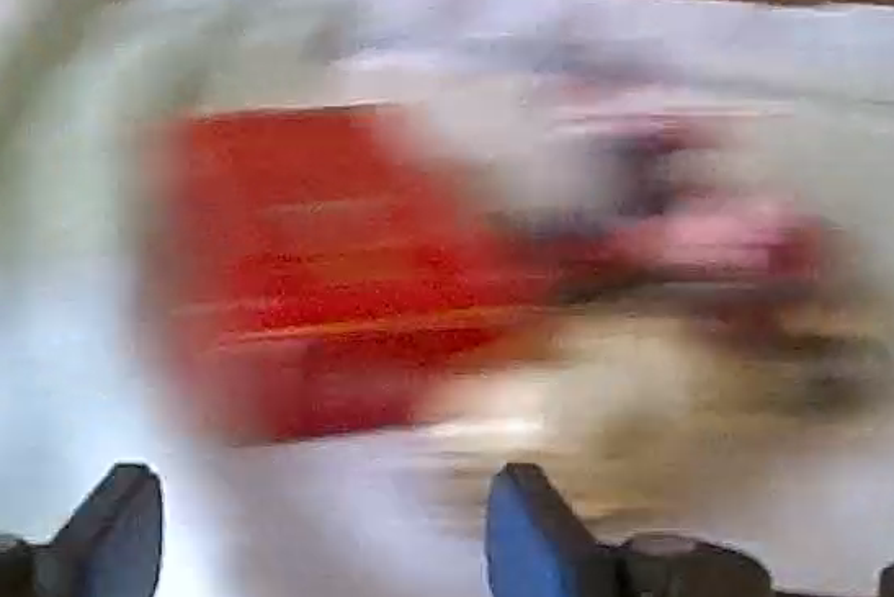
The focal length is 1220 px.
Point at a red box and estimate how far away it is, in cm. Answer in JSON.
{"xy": [335, 272], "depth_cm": 23.8}
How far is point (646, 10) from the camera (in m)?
0.42
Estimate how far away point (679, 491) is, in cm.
22.2
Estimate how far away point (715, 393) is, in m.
0.24
